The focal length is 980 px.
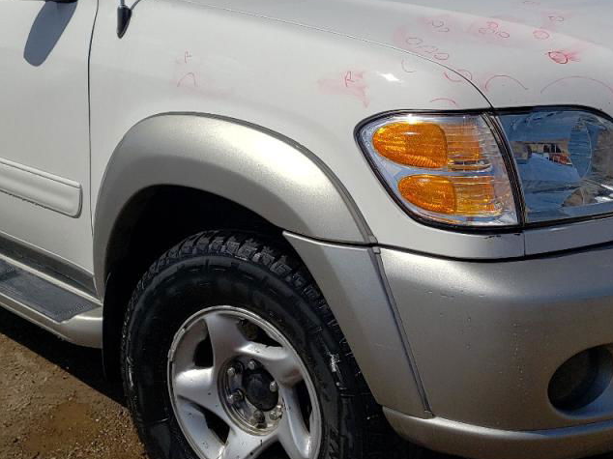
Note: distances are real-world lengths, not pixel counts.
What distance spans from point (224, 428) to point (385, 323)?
81 cm

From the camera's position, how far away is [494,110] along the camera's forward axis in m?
2.01

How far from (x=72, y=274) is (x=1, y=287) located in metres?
0.25

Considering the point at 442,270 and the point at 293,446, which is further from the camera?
the point at 293,446

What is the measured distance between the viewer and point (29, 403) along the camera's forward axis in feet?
11.4

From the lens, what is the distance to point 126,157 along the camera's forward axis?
2.52 metres

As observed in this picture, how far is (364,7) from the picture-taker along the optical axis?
2.44 meters

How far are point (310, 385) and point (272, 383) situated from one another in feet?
0.68

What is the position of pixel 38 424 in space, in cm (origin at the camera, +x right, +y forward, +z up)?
(-89, 333, -64)

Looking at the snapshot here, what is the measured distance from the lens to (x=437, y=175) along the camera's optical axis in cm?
200

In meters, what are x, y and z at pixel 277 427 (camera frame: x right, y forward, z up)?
(-0.07, 2.50, -0.49)

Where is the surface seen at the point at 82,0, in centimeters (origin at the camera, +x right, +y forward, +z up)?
(-63, 272, 65)

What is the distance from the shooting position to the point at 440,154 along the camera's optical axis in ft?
6.58

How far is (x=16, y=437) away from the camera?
3254 mm

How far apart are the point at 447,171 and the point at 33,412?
2.00 m

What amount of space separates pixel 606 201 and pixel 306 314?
27.5 inches

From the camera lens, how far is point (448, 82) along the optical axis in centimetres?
202

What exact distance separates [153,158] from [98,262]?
45 centimetres

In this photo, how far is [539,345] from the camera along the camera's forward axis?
6.42 ft

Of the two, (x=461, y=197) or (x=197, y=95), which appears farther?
(x=197, y=95)

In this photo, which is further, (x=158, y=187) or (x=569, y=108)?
(x=158, y=187)
